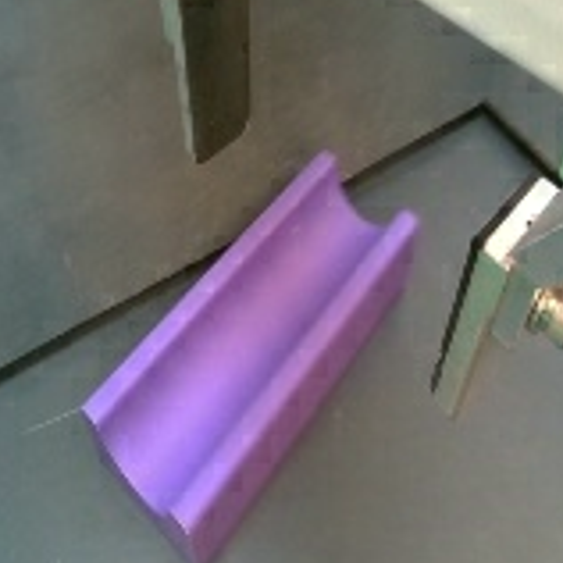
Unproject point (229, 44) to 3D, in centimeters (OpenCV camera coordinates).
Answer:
(-1.5, -5.0, 16.5)

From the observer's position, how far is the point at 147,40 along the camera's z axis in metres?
0.268

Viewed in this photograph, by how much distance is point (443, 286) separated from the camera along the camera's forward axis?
0.940ft

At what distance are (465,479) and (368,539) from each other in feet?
0.157

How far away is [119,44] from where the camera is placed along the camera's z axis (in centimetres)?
26.4

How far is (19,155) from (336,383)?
0.160 meters

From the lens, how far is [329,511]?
225 mm

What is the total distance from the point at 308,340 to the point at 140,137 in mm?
112

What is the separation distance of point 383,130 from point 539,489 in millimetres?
168

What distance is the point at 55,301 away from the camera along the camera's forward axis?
25.6 cm

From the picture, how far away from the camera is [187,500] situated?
19.0 centimetres

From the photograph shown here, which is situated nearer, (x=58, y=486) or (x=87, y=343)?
(x=58, y=486)

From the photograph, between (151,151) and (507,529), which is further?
(151,151)

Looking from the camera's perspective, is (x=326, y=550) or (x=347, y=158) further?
(x=347, y=158)

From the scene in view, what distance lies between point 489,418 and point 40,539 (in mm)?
196

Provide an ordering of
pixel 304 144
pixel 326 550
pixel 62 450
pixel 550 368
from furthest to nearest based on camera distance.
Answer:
pixel 304 144
pixel 550 368
pixel 62 450
pixel 326 550

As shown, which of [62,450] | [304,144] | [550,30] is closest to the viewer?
[550,30]

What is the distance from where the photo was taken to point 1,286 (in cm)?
24.8

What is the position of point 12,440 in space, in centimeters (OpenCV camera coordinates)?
(-11.7, 5.2, 23.9)

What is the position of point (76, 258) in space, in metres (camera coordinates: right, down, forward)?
(-0.094, -0.008, 0.260)

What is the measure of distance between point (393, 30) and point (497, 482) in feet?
0.633

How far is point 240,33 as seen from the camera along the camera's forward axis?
0.167 meters

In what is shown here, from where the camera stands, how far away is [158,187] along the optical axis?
0.273m
